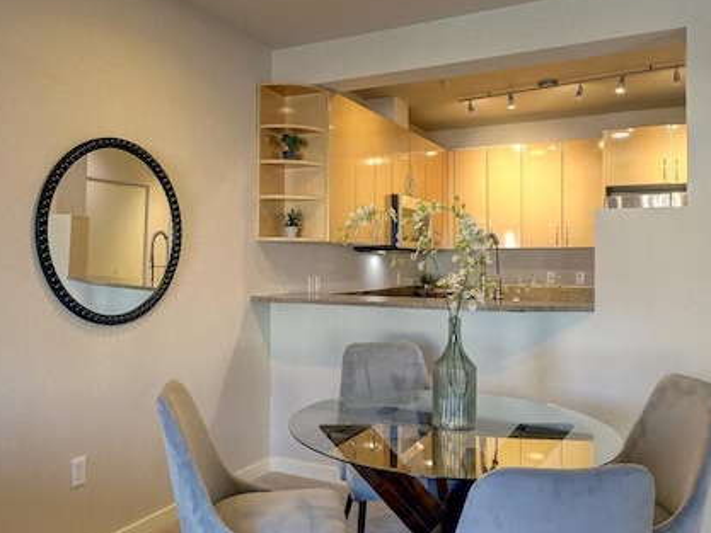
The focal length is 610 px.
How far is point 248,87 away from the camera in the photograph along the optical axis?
3.60 metres

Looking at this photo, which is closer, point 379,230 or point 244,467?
point 244,467

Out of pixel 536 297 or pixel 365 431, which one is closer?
pixel 365 431

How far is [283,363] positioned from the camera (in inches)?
147

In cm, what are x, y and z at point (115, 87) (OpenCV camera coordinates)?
(-104, -77, 279)

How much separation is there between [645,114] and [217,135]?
3.76 metres

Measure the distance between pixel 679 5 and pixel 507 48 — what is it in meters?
0.78

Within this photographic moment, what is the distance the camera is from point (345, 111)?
3919mm

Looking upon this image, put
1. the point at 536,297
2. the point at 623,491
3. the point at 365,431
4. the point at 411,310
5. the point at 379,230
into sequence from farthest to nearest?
1. the point at 536,297
2. the point at 379,230
3. the point at 411,310
4. the point at 365,431
5. the point at 623,491

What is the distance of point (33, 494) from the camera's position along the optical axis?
7.79 ft

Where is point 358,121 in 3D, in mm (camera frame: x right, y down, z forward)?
(31, -946, 4090)

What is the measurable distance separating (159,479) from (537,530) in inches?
92.4

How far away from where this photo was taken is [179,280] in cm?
310

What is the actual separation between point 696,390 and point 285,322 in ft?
7.83

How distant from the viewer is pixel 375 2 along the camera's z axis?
3061 mm

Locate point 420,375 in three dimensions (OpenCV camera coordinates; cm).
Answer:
(31, 52, 284)

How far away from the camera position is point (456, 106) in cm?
512

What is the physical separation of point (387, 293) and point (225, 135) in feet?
8.03

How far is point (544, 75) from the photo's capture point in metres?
4.32

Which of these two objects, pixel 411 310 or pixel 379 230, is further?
pixel 379 230

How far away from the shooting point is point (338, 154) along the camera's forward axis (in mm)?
3847

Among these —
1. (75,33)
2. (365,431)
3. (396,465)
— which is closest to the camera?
(396,465)

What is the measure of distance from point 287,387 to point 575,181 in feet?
10.2
